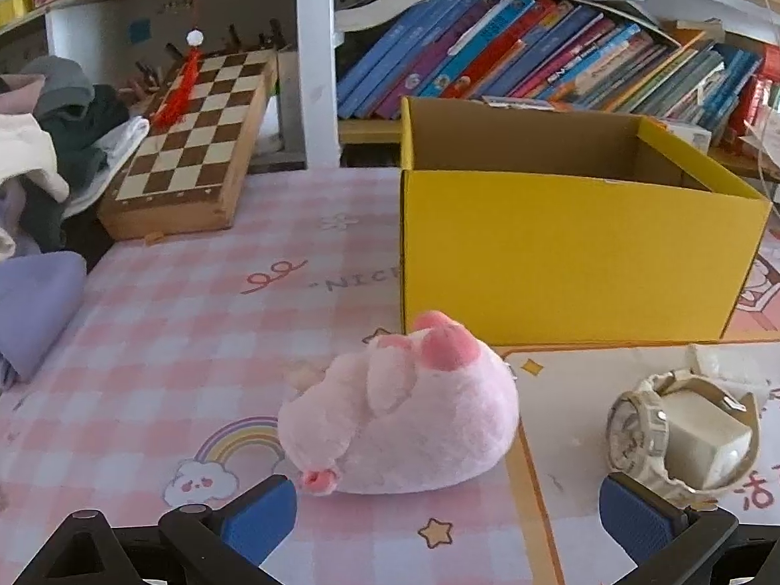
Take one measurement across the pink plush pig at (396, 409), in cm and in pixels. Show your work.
Actual size ≈ 7.2 cm
Endpoints: (367, 339), (430, 490)
Size in the image = sqrt((430 - 367)^2 + (490 - 339)^2) = 164 px
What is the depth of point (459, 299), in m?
0.295
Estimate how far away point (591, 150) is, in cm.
43.7
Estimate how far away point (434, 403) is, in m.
0.190
